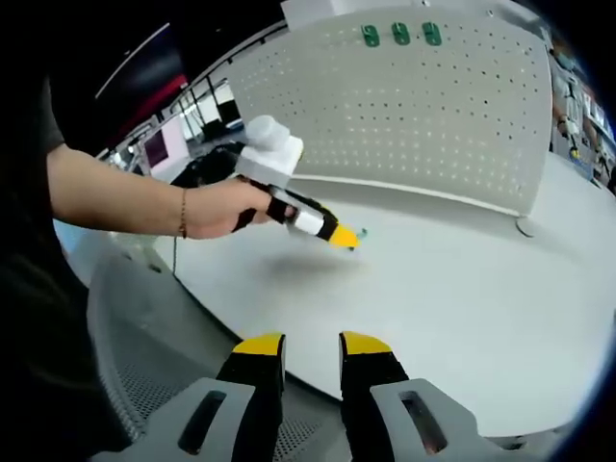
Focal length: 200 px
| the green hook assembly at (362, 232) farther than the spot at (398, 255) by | 2.1 inches |
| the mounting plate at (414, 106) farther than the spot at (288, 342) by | 1.5 inches |
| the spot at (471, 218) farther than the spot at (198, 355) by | 2.3 inches |
